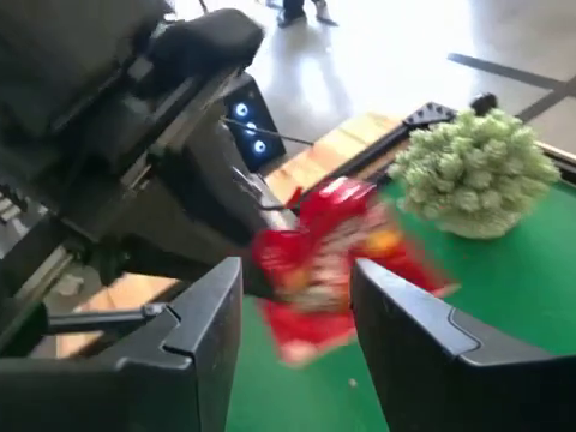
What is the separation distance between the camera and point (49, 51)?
0.103 metres

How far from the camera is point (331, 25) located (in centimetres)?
331.3

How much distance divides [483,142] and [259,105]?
1.748 meters

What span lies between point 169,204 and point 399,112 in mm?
620

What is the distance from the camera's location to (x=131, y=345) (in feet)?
0.199

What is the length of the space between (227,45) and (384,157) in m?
0.502

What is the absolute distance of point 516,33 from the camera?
2.205 meters

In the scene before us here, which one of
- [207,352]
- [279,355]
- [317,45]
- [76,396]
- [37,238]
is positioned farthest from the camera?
[317,45]

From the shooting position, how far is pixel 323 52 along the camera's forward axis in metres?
3.025

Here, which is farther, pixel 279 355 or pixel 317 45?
pixel 317 45

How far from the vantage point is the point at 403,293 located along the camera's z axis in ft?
0.273

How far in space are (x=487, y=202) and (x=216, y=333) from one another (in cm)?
37.9

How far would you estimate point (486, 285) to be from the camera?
43.9 cm

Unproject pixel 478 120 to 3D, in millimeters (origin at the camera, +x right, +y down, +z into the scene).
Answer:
(194, -97, 407)

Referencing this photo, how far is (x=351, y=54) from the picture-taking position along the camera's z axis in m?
2.827

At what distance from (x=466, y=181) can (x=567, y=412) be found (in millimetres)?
392

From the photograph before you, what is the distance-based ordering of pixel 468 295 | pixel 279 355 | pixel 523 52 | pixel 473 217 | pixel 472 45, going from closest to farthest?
pixel 473 217 → pixel 468 295 → pixel 279 355 → pixel 523 52 → pixel 472 45

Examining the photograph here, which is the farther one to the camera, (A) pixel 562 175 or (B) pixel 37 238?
(A) pixel 562 175

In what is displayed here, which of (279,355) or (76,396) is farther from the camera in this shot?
(279,355)

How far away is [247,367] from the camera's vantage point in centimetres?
47.9

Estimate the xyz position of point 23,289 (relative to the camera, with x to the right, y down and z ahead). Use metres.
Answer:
(-0.089, 0.025, 0.126)

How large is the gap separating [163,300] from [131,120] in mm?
490

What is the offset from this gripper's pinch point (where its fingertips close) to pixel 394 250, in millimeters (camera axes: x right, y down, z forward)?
(32, -6, 29)

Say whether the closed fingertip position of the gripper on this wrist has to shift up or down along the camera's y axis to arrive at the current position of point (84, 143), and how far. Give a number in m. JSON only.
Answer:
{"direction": "up", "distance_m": 0.043}

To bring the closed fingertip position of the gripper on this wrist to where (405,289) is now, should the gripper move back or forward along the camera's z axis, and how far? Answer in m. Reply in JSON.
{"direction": "back", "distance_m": 0.025}

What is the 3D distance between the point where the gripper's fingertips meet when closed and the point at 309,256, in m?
0.034

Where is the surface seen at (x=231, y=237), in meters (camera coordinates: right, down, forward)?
(-0.023, 0.008, 0.158)
